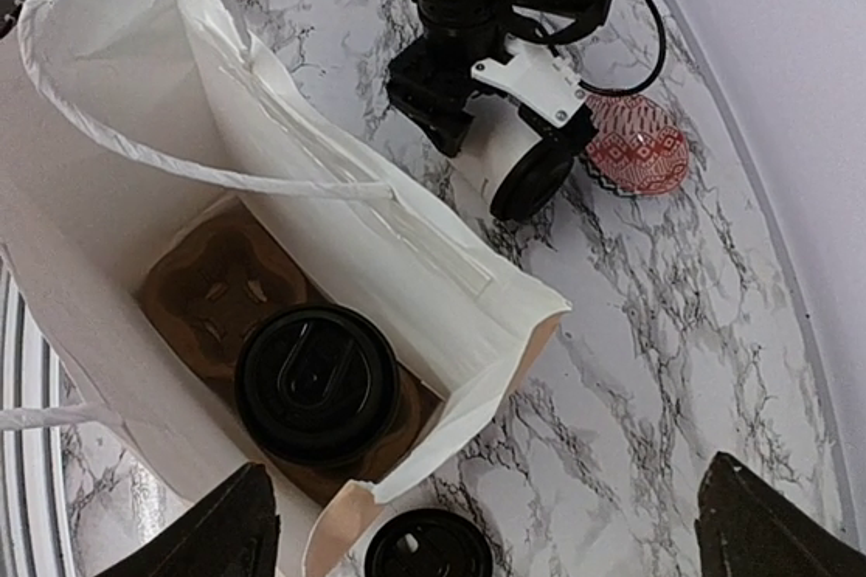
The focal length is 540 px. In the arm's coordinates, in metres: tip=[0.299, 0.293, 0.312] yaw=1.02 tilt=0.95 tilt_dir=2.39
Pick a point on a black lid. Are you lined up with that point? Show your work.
Black lid: at (429, 556)
Going straight down, the gripper lands at: (376, 481)
Error right in the picture ≈ 0.037 m
Error up in the picture ≈ -0.055 m
Picture right, in the arm's axes = (cos(yaw), sin(yaw)) = (cos(1.02), sin(1.02)) = (0.523, 0.852)
Picture up, in the arm's axes = (-sin(yaw), cos(yaw)) = (-0.852, 0.523)
Move = error right × picture right + error up × picture up = 0.037 × (0.523, 0.852) + (-0.055) × (-0.852, 0.523) = (0.066, 0.003) m
Target = tip + move = (0.299, 0.293) + (0.066, 0.003) = (0.365, 0.296) m
Length of the move = √(0.066² + 0.003²) = 0.066 m
Lined up (within 0.02 m)? 0.066 ≥ 0.02, so no
